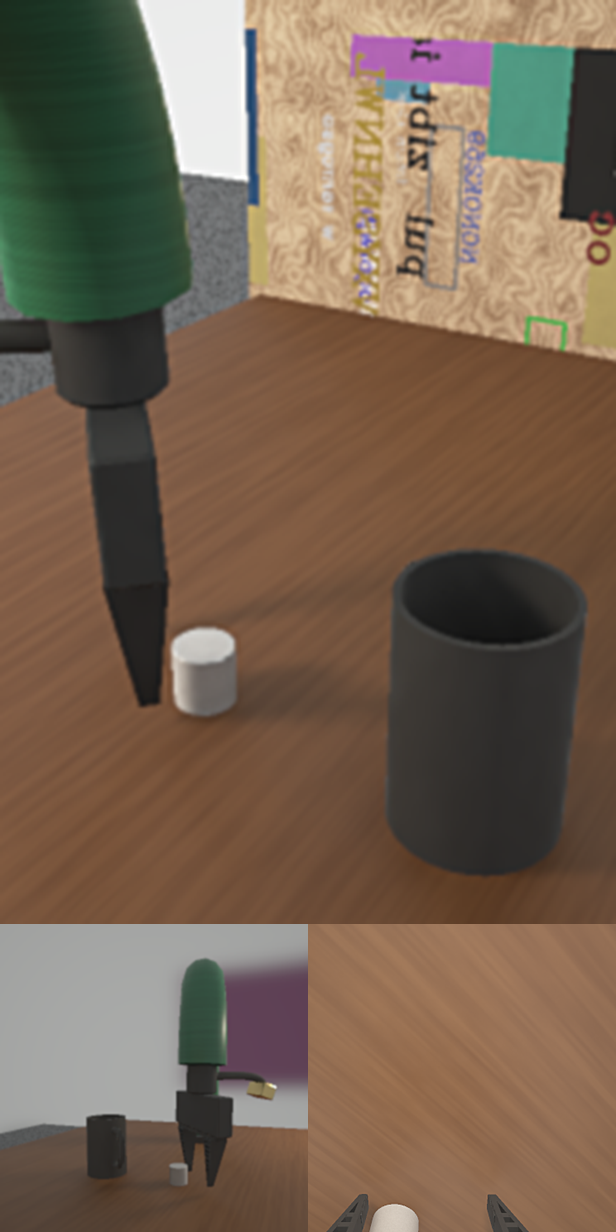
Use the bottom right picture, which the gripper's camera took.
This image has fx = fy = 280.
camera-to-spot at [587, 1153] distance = 159 millimetres
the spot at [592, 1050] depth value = 140 millimetres
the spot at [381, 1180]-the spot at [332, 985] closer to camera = the spot at [332, 985]
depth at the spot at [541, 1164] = 159 millimetres
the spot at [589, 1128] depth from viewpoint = 154 millimetres
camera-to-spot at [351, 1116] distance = 138 millimetres
